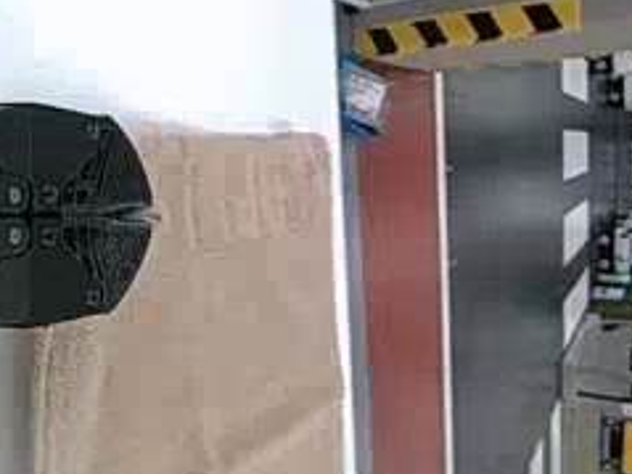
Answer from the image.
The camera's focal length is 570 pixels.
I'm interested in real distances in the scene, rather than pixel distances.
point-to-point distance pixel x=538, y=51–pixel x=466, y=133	1.18 m
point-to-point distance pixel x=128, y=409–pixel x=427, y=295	2.66 m
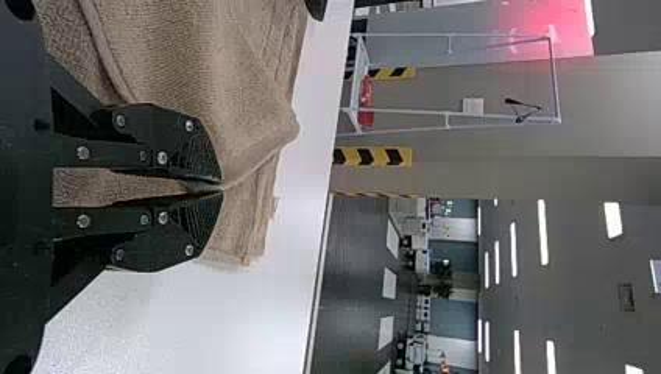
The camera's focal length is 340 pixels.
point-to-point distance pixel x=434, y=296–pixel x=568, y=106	13.78 m
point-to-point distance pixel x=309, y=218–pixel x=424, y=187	2.20 m
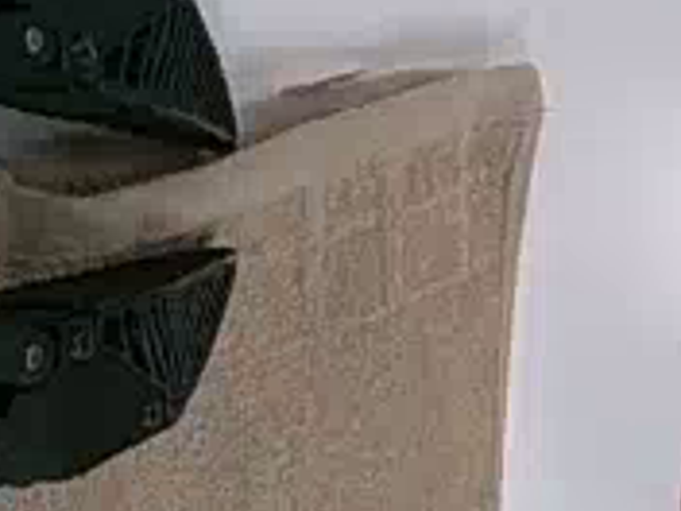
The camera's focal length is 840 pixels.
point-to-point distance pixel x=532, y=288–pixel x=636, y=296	0.08 m
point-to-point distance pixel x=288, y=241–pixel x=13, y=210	0.07 m
